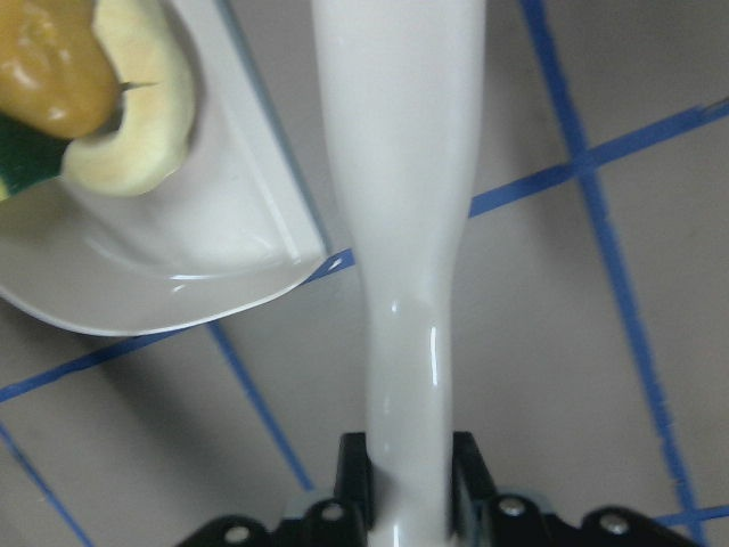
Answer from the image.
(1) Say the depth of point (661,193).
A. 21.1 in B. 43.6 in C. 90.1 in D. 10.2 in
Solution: D
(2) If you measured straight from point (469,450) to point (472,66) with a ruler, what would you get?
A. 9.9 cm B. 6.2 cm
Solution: A
